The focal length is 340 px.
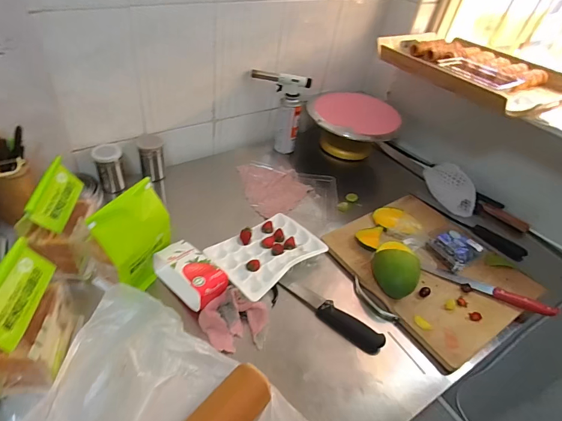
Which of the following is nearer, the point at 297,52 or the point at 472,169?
the point at 297,52

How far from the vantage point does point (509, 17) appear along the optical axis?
1.135 metres

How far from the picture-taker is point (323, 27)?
993mm

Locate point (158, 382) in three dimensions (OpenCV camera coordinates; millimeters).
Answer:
(-186, 258, 496)

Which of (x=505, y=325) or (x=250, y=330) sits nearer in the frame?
(x=250, y=330)

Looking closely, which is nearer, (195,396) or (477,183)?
(195,396)

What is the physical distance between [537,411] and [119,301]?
124.5 cm

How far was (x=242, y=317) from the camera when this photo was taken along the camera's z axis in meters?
0.642

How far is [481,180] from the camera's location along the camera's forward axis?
1.185 m

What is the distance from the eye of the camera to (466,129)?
1178 millimetres

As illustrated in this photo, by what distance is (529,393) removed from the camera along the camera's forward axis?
1.111 meters

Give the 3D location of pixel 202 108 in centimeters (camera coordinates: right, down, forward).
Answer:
(-21.9, -28.0, 92.2)

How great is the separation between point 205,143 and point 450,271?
705mm

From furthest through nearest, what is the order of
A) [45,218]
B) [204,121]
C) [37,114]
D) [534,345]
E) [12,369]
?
[534,345]
[204,121]
[37,114]
[45,218]
[12,369]

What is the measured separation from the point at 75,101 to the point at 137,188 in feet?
1.016

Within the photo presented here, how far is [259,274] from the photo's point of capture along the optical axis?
26.37 inches

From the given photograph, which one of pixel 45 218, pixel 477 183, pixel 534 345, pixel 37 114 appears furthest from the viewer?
pixel 477 183

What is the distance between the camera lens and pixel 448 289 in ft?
2.434

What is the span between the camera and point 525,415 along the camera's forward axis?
3.730 ft

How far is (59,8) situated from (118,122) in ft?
0.836

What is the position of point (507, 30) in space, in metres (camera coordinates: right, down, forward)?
(0.696, -0.561, 1.147)

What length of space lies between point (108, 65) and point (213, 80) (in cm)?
26.6

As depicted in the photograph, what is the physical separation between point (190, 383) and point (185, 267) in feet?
0.627
